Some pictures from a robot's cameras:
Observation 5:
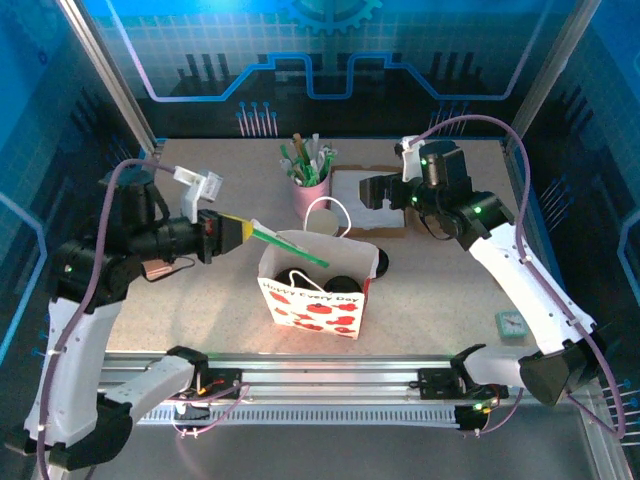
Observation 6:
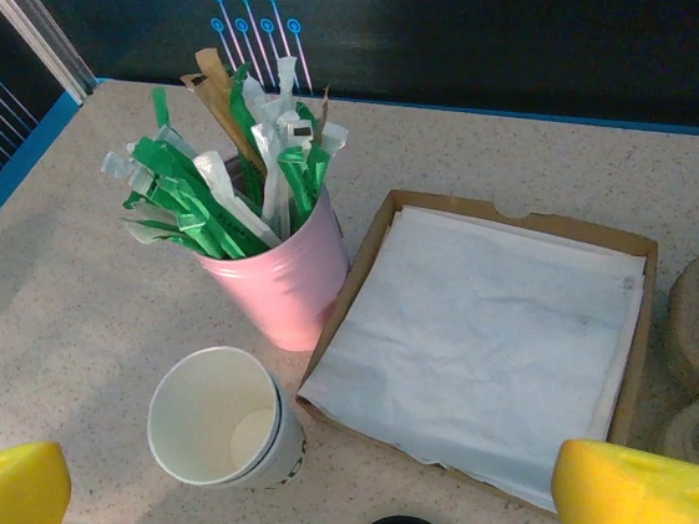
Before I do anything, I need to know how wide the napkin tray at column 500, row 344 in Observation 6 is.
9 inches
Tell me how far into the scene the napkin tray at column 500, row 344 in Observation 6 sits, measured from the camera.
15 inches
